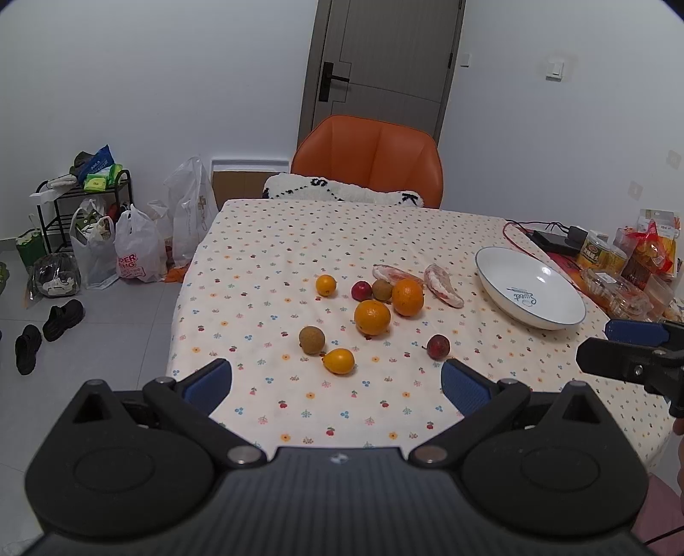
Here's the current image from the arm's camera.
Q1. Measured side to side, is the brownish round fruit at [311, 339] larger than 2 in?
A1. no

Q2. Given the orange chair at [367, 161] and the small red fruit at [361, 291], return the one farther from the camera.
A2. the orange chair

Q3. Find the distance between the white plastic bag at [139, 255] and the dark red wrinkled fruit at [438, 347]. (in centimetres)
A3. about 145.5 cm

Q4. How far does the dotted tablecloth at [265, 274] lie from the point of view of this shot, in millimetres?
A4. about 411 mm

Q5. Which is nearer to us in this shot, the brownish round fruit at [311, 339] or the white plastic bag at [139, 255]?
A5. the brownish round fruit

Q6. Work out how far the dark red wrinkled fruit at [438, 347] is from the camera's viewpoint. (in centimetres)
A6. about 32.0 cm

